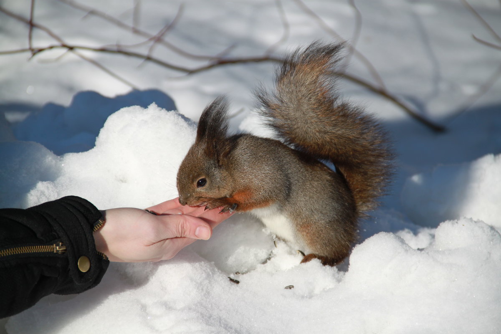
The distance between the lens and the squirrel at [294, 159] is 674 millimetres.
